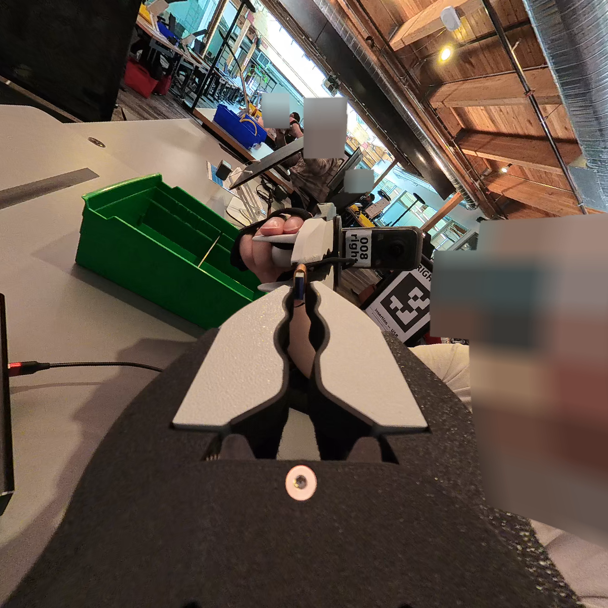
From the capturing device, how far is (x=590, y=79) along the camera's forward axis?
184.6cm

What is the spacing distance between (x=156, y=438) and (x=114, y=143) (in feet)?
3.097

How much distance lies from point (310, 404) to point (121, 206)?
451 millimetres

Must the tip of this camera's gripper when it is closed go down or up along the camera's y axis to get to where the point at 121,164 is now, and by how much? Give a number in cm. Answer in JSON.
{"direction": "up", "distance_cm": 31.9}

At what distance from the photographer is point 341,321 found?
99 millimetres

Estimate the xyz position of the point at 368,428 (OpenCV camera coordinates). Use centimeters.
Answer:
(1.6, 3.1, 6.4)

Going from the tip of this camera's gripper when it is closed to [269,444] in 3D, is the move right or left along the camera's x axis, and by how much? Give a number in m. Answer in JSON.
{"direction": "left", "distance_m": 0.045}

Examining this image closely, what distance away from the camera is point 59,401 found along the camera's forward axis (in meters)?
0.238

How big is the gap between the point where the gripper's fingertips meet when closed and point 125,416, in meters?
0.098

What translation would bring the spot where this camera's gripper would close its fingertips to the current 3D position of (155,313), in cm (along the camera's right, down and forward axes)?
(-21.9, 2.2, 23.2)

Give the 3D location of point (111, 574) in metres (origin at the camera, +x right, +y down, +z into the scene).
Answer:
(-0.029, 0.041, 0.039)

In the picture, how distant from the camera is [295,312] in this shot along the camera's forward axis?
0.424 m

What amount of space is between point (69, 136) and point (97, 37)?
91.7 cm

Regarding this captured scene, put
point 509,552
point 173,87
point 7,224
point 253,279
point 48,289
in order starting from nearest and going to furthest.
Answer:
point 509,552
point 48,289
point 7,224
point 253,279
point 173,87

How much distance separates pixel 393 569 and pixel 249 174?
3.021 feet

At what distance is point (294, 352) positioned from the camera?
45.4 cm

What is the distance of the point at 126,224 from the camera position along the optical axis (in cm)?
30.9

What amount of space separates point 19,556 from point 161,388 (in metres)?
0.231

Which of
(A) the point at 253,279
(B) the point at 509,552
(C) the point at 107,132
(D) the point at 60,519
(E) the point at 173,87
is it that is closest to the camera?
(B) the point at 509,552

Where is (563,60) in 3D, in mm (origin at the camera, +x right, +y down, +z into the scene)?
(1903, -1789, 1872)

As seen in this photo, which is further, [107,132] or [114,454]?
[107,132]

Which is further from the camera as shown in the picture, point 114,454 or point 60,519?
point 60,519

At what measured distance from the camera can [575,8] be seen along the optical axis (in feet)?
5.231

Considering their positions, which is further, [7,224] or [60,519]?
[7,224]

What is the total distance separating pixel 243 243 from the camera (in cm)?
24.8

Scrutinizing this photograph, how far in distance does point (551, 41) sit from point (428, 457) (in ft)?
10.280

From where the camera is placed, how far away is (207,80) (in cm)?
454.2
